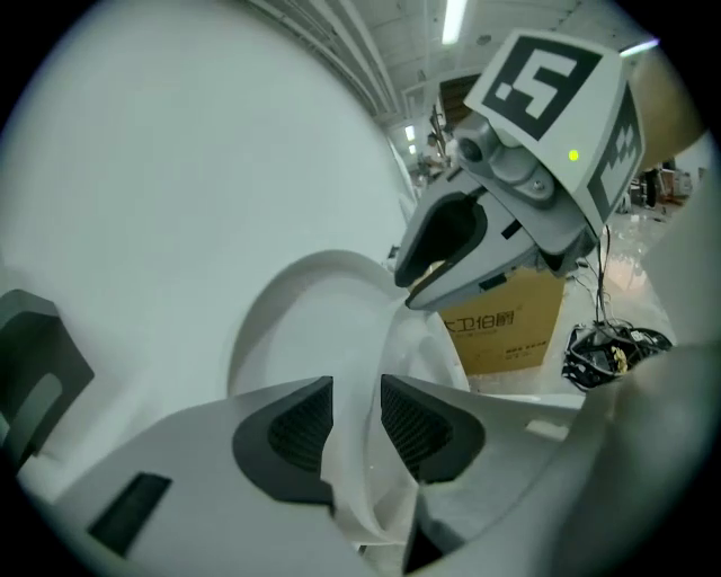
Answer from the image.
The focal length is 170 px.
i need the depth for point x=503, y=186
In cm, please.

7.3

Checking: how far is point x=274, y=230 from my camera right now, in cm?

33.1

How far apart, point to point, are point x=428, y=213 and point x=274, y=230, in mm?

318

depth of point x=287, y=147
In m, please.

0.395

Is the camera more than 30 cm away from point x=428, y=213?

nope

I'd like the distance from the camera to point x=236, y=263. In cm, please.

25.1

